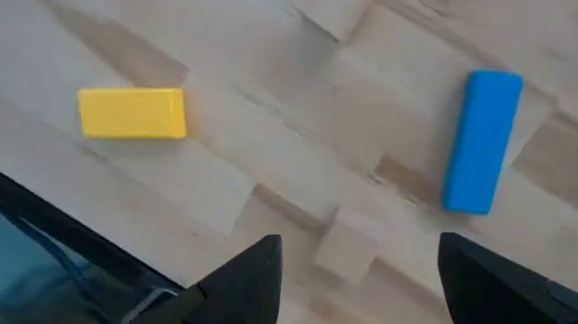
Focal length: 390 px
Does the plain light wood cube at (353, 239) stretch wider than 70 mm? No
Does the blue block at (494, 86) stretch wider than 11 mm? Yes
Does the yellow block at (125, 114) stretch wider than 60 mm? No
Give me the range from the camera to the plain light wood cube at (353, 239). 9.5 in
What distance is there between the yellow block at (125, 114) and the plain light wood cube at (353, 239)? 6.2 in
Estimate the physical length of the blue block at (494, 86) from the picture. 3.0 in
